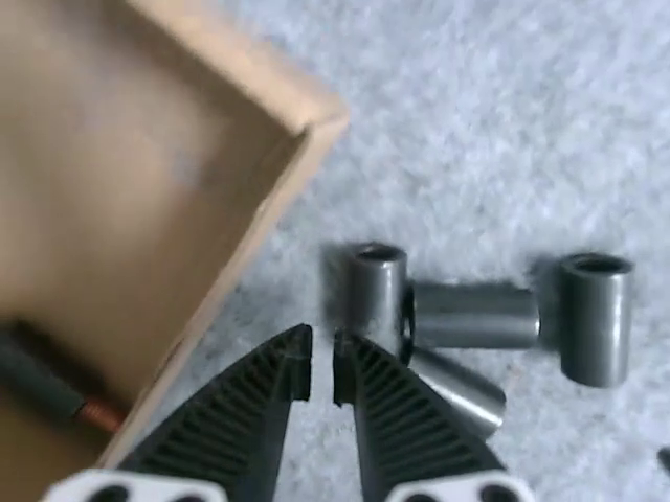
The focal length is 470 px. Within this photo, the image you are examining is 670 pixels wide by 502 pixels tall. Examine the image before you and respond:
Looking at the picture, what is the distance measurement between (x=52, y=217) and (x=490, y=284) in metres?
0.14

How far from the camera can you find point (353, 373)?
4.32 inches

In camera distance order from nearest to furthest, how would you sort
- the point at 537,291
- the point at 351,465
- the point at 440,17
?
the point at 440,17, the point at 537,291, the point at 351,465

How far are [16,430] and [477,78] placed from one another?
185mm

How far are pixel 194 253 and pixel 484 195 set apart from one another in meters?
0.09

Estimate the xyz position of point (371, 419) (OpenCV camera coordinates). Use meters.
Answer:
(0.005, 0.033, 0.093)

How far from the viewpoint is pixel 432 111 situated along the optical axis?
128 mm

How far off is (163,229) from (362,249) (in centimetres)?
6.0

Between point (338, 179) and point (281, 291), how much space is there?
40mm

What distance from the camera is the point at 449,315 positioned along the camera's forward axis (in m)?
0.14

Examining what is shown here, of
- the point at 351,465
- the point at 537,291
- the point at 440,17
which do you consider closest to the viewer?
the point at 440,17

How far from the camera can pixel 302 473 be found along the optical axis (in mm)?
170

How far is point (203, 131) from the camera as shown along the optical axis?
0.435 feet

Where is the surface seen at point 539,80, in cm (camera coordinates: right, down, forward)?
(5.0, -4.5, 12.3)

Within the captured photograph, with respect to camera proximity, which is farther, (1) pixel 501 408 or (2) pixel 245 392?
(1) pixel 501 408

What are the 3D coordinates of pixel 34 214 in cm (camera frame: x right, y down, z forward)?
(-9.6, -1.1, 14.5)

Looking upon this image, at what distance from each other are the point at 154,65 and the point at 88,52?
0.02 m

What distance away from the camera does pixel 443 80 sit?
4.93 inches

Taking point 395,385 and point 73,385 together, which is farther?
point 73,385

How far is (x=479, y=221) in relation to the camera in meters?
0.14

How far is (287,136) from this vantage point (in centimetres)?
13.0

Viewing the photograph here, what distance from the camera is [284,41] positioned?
0.13 metres

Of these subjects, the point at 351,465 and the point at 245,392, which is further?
the point at 351,465
